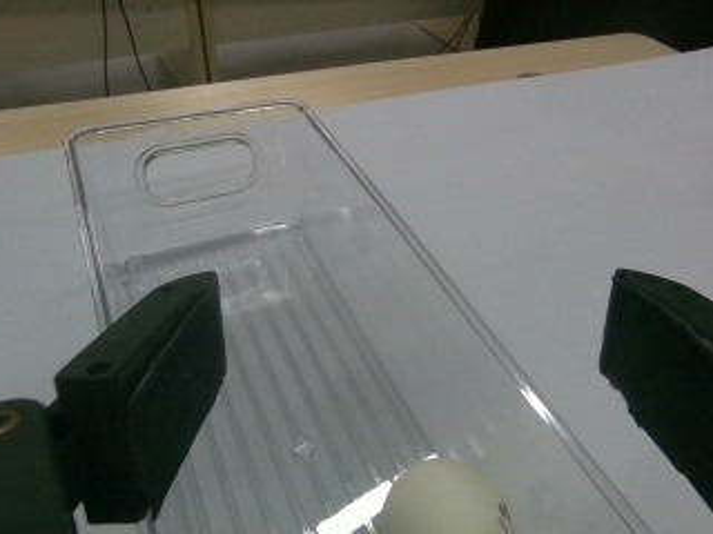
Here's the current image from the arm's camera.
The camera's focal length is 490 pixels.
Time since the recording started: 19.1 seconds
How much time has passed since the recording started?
19.1 seconds have passed since the recording started.

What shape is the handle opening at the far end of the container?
A rounded oblong

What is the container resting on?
A table with a white covering

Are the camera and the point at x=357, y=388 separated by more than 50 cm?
no

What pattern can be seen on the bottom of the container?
The bottom has straight parallel ridges running along its length.

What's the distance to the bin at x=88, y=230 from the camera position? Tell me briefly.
It's about 15.5 cm away.

